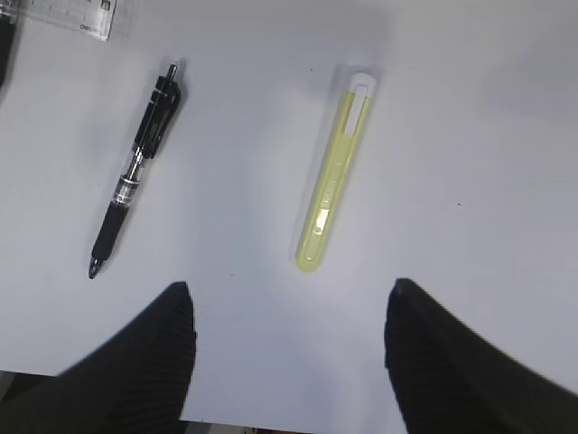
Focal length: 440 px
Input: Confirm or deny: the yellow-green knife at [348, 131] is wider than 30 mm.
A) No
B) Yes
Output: A) No
